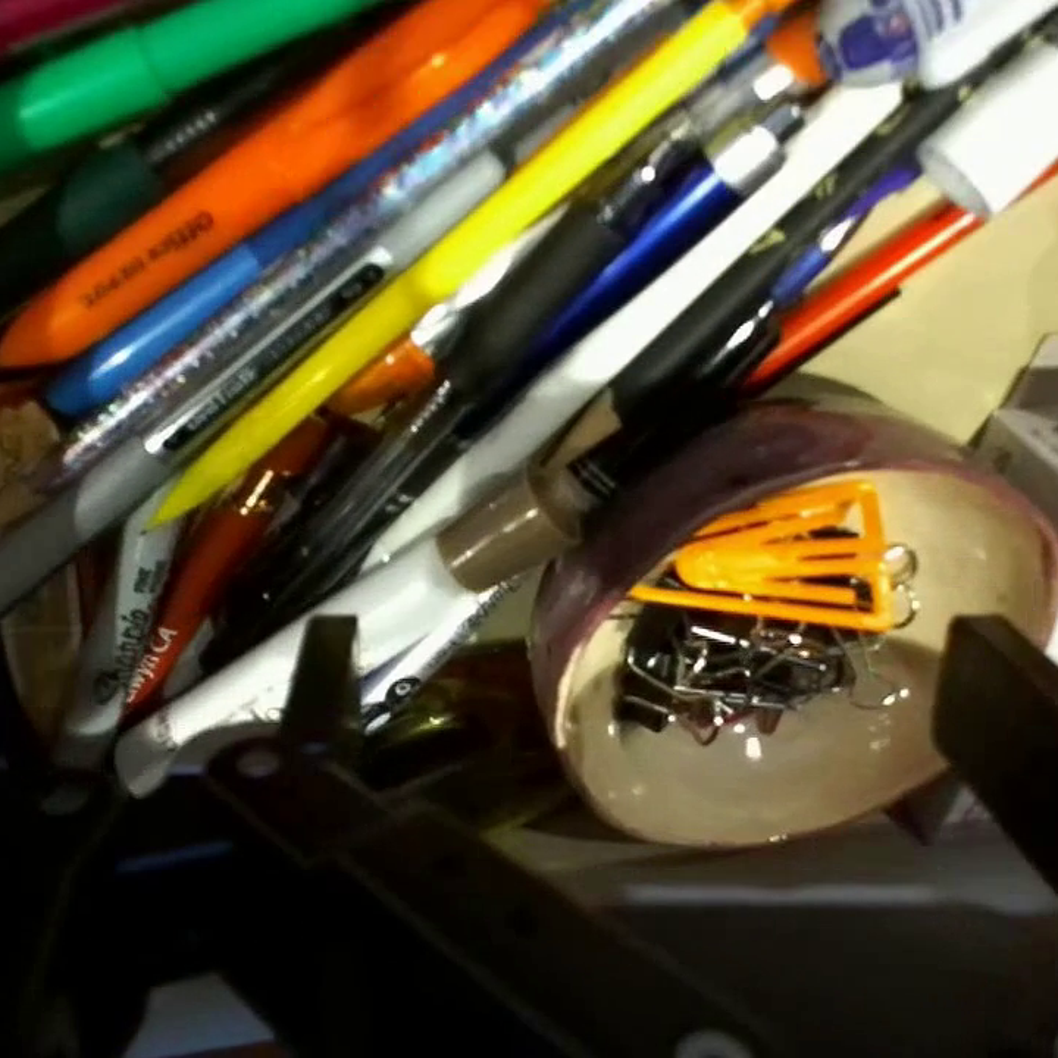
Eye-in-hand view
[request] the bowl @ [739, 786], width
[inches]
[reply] 4.2 in
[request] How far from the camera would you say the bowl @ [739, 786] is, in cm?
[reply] 25.2 cm
